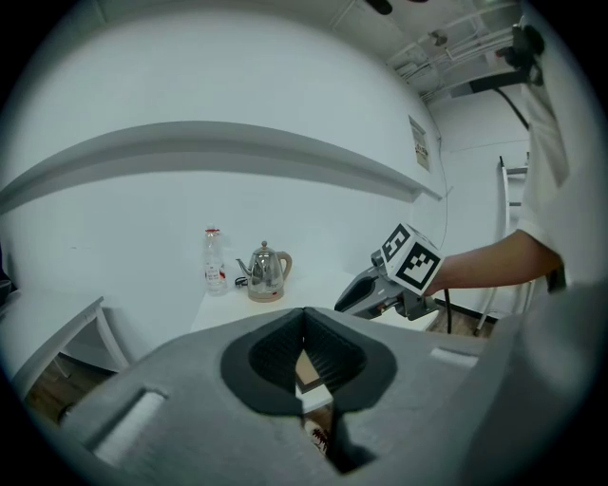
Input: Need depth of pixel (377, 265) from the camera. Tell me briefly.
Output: In camera coordinates, pixel (377, 265) has a depth of 22.2 cm.
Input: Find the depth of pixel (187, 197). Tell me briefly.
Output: The distance between the lens and pixel (187, 197) is 52.6 cm.
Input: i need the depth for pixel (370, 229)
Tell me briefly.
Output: The camera is separated from pixel (370, 229) by 100.4 cm.
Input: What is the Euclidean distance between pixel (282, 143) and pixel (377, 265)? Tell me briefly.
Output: Between pixel (282, 143) and pixel (377, 265), the distance is 70.9 cm.
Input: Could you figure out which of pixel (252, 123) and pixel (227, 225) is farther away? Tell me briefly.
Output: Measured from the camera, the farther of pixel (252, 123) and pixel (227, 225) is pixel (227, 225).
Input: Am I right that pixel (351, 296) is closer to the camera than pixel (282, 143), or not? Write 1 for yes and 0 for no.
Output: 1
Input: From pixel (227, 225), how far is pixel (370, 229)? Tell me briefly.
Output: The Euclidean distance from pixel (227, 225) to pixel (370, 229) measures 93.6 cm.
